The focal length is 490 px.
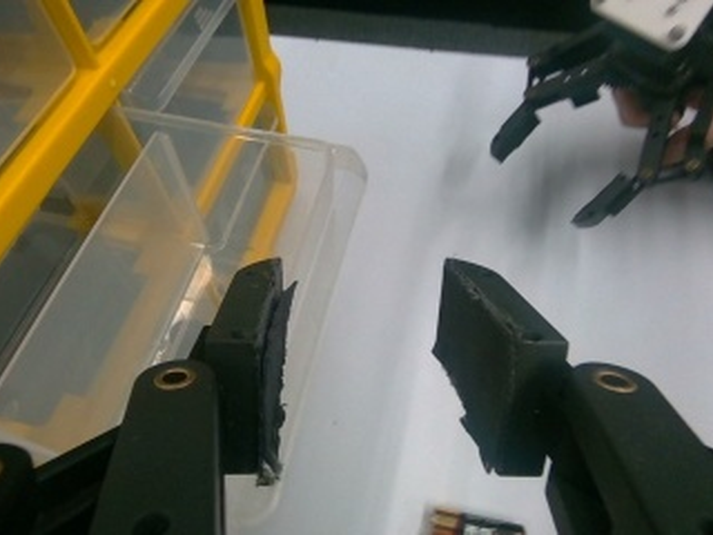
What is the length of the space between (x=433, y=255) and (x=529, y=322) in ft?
0.98

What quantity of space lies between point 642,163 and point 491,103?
19.5 centimetres

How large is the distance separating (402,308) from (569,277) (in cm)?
12.6

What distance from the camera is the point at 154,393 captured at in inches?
2.52

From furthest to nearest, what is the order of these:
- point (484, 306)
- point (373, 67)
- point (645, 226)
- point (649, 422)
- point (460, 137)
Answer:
point (373, 67), point (460, 137), point (645, 226), point (484, 306), point (649, 422)

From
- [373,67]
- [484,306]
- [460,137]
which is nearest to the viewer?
[484,306]

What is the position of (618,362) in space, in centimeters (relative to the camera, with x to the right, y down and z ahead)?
(17.3, 6.3, 33.3)

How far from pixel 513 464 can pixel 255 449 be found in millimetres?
42

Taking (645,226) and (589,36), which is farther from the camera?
(645,226)

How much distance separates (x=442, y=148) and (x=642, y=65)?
0.542 ft

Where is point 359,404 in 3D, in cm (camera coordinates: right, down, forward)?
(0.1, 8.9, 31.7)

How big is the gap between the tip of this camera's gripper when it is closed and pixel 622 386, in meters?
0.06

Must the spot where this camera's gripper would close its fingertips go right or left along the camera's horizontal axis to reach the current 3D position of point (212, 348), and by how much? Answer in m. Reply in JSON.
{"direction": "left", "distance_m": 0.023}

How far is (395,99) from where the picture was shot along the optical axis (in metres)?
0.47

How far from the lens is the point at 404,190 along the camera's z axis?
409 millimetres

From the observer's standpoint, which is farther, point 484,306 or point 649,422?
point 484,306

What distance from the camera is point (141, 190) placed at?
0.621 feet

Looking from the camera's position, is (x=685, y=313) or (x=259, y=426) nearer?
(x=259, y=426)

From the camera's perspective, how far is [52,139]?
0.15 metres

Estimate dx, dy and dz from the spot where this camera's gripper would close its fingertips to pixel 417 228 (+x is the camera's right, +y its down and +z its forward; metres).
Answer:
(0.047, -0.039, 0.275)

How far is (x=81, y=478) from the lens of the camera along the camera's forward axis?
61mm

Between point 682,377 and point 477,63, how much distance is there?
0.33 m

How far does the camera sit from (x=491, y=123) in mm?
448

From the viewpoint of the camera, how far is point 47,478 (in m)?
0.06

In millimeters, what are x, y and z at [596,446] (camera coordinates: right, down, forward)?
(30, 22, 62)

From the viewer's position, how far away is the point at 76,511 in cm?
5.9

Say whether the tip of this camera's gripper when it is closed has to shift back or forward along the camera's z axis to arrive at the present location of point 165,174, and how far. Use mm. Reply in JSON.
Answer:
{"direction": "forward", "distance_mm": 86}
